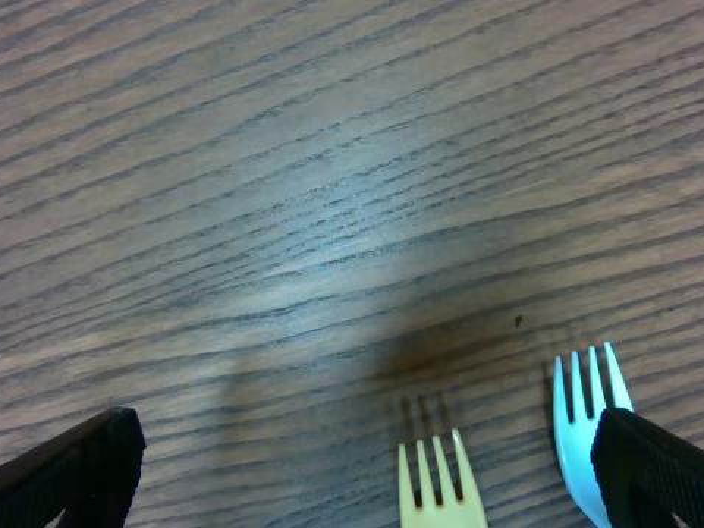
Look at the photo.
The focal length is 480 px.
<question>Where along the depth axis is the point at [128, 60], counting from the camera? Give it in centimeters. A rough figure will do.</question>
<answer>I'd say 16 cm.</answer>
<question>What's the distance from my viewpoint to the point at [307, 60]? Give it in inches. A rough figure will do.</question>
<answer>Approximately 6 in.</answer>
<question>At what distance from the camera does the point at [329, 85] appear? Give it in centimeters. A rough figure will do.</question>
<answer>The point at [329, 85] sits about 15 cm away.</answer>
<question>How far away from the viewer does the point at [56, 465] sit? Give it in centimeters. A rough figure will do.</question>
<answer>7 cm from the camera.</answer>
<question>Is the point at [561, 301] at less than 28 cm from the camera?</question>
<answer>yes</answer>
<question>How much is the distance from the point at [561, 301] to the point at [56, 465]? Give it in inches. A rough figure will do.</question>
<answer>roughly 5 in</answer>
